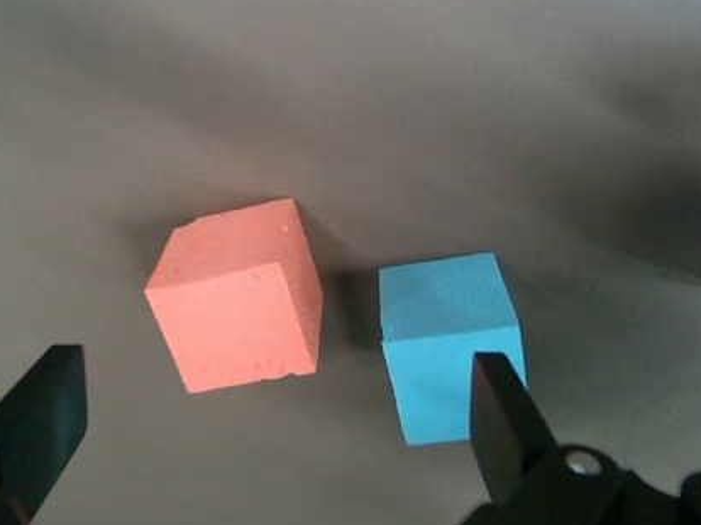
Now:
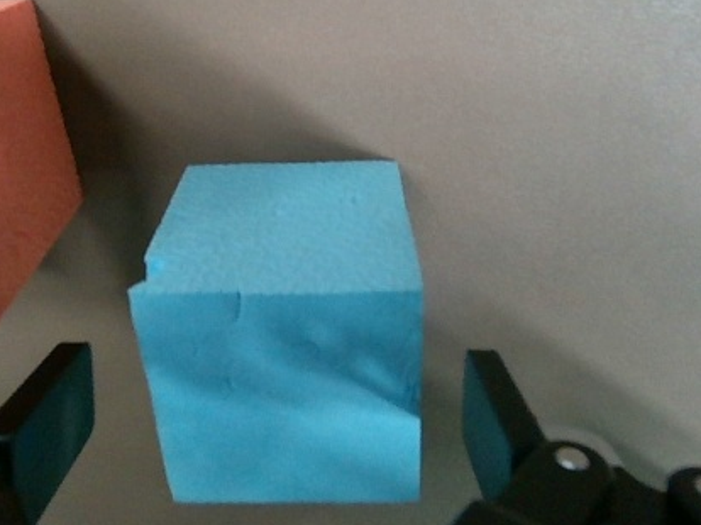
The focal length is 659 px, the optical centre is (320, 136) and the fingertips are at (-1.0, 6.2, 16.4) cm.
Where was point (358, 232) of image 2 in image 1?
[481, 298]
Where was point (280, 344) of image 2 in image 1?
[453, 361]
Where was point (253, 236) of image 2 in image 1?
[429, 307]
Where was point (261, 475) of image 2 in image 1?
[446, 428]
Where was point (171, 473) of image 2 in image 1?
[406, 431]
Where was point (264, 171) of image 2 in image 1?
[423, 267]
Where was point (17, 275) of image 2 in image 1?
[316, 340]
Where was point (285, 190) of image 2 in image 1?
[437, 278]
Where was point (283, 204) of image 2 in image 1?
[439, 286]
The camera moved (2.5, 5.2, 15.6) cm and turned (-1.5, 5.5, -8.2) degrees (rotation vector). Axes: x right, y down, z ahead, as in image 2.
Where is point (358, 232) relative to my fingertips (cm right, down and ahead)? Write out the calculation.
Match in image 1: (481, 298)
Lens distortion: small
Corrected for the turn = (481, 298) rotated by (1.5, -5.5, 8.2) degrees = (392, 294)
Shift in y = 294 - 232 = 62 px
Pixels from centre = 294 - 136 = 158 px
Depth = (focal length * move down - pixels from centre * move ahead) / shift = (659 * 5.2 - 158 * 15.6) / 62 = (3426.8 - 2464.8) / 62 = 962 / 62 = 15.5 cm
Right of the camera = (x - centre x) * depth / focal length = (358 - 320) * 15.5 / 659 = 0.9 cm
Down from the camera = (y - centre y) * depth / focal length = (232 - 136) * 15.5 / 659 = 2.3 cm
From the fingertips = (right, down, depth) - fingertips = (0.9, 2.3, 15.5) - (-1.0, 6.2, 16.4) = (1.9, -3.9, -0.9) cm
If I closed now, would that point be between the fingertips? no
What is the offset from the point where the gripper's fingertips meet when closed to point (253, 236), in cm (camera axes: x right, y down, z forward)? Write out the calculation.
Match in image 1: (429, 307)
Lens distortion: small
Corrected for the turn = (429, 307) rotated by (1.5, -5.5, 8.2) degrees = (341, 296)
Shift in x = 341 - 253 = 88 px
Pixels from centre = 341 - 320 = 21 px
Depth = (focal length * move right - pixels from centre * move ahead) / shift = (659 * 2.5 - 21 * 15.6) / 88 = (1647.5 - 327.6) / 88 = 1319.9 / 88 = 15.0 cm
Right of the camera = (x - centre x) * depth / focal length = (253 - 320) * 15.0 / 659 = -1.5 cm
Down from the camera = (y - centre y) * depth / focal length = (236 - 136) * 15.0 / 659 = 2.3 cm
From the fingertips = (right, down, depth) - fingertips = (-1.5, 2.3, 15.0) - (-1.0, 6.2, 16.4) = (-0.5, -3.9, -1.4) cm
If I closed now, would that point be between the fingertips? no
